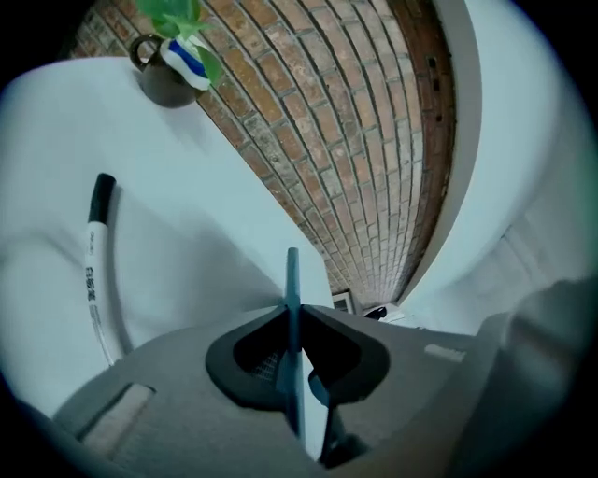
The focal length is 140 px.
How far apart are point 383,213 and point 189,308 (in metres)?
0.73

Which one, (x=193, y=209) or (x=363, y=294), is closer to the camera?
(x=193, y=209)

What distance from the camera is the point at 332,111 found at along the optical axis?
300mm

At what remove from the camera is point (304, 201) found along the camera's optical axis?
52.2 centimetres

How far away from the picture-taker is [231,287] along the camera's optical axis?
0.15m

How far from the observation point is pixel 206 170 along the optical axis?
17.5cm

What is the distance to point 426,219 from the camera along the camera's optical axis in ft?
2.10

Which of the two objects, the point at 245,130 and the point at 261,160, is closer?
the point at 245,130

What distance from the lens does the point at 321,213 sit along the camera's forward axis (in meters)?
0.57

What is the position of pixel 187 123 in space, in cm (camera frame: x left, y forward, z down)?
(16.7, 15.2, -17.5)

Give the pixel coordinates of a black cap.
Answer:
[102, 199]

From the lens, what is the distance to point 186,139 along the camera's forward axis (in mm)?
147

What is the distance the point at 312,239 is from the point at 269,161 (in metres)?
0.41

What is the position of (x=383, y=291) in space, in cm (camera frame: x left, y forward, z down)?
(-115.8, 160.9, 72.5)

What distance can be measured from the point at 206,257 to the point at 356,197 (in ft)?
1.77

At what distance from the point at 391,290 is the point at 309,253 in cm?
183.5

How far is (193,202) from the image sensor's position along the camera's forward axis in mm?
141

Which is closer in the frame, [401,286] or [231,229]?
[231,229]
